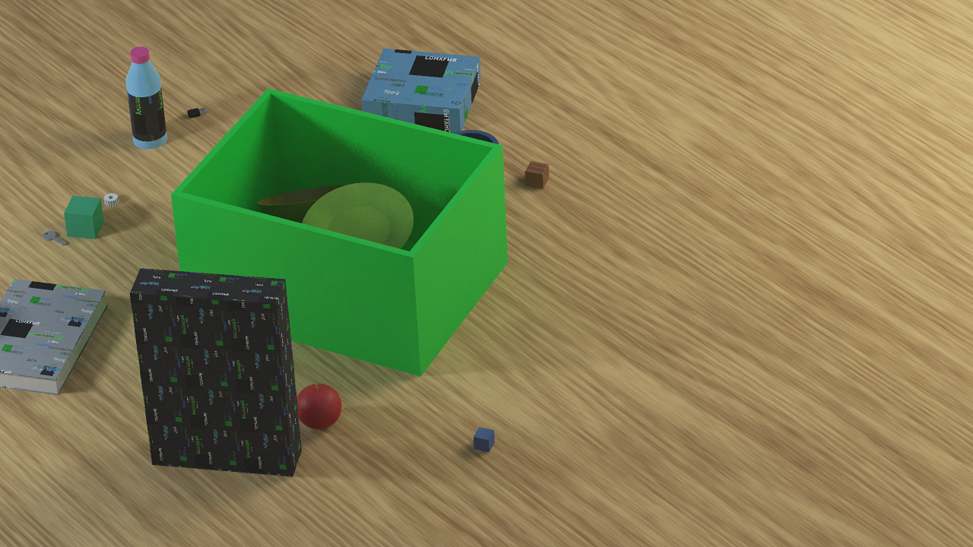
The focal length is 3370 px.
Any idea how far the block near (483, 439) is from the gear near (111, 200)? 0.86 metres
Quick one: depth of the bottle near (145, 101)? 5.39 metres
From where this photo was taken, how far away is the box near (217, 371)? 4.69 metres
Between the spot at (492, 163) and the bottle near (145, 101), how far is it? 0.68 metres
